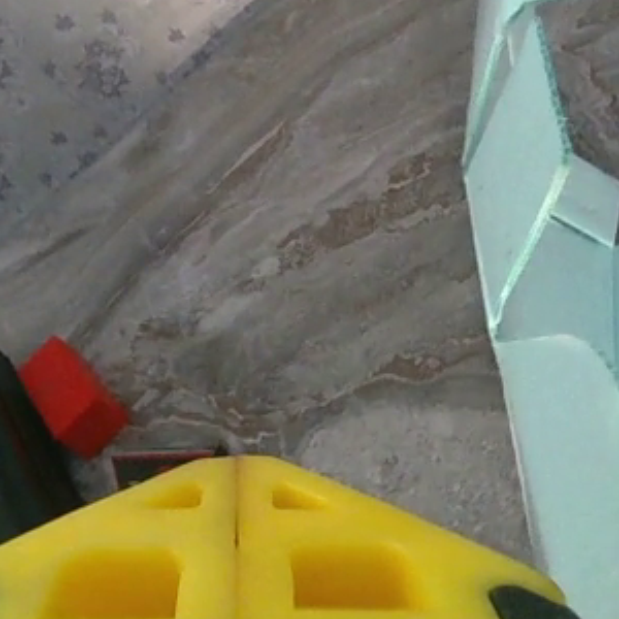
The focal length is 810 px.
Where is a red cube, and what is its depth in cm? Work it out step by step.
Location: (79, 411)
Edge pixels: (43, 419), (98, 376)
Size in pixels = √((98 − 43)² + (419 − 376)²) = 70 px
Real size ≈ 3.5 cm
Distance from the camera = focal length × real size ÷ size in pixels = 810 × 3.5 ÷ 70 = 40.5 cm
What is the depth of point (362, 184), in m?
0.439
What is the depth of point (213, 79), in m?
0.573
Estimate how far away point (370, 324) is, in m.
0.382
